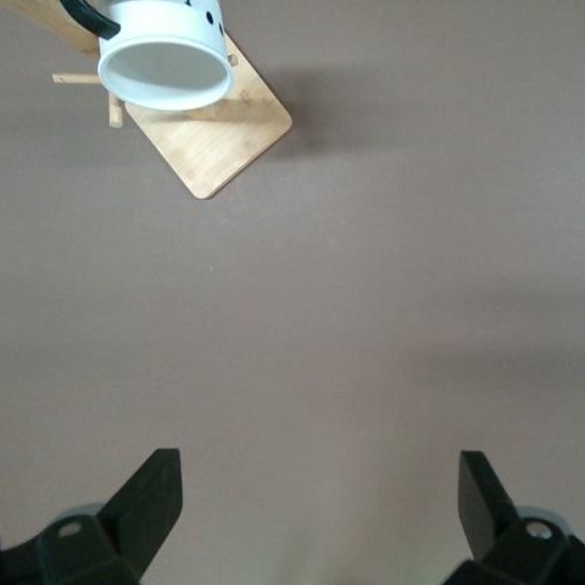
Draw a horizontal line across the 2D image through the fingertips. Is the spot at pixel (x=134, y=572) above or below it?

Below.

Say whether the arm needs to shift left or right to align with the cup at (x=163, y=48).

Left.

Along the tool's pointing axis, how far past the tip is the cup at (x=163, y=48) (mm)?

About 179 mm.

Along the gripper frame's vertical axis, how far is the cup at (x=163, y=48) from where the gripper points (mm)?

220 mm up.

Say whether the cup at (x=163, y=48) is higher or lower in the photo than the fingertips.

Higher.

